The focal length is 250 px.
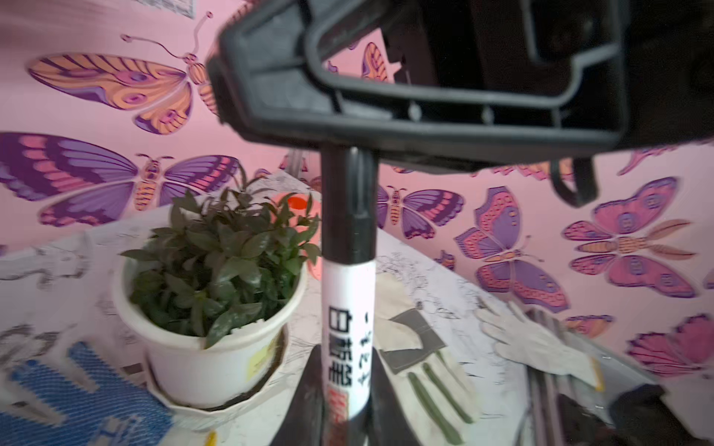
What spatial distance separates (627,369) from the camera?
0.502m

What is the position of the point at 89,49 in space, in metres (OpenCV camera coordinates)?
(-0.334, -0.208, 0.329)

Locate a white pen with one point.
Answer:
[347,320]

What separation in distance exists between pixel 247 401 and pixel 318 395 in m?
0.273

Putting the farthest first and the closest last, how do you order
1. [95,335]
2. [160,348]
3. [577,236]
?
1. [577,236]
2. [95,335]
3. [160,348]

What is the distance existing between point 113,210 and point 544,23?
58.2 cm

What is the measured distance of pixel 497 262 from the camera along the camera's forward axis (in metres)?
0.593

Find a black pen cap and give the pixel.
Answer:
(349, 208)

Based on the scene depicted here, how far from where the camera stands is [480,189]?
56.3cm

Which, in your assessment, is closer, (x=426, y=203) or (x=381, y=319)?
(x=381, y=319)

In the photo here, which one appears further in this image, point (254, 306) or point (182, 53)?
point (182, 53)

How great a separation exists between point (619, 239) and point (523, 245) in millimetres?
150

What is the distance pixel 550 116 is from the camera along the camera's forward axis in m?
0.050

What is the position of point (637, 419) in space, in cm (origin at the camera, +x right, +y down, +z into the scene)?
(31.3, 20.0, 26.6)

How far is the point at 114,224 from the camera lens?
0.426 m

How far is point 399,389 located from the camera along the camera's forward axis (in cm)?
33.9

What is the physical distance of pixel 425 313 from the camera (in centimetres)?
47.5

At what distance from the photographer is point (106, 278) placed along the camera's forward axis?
0.349 m

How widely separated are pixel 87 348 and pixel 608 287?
2.795 feet
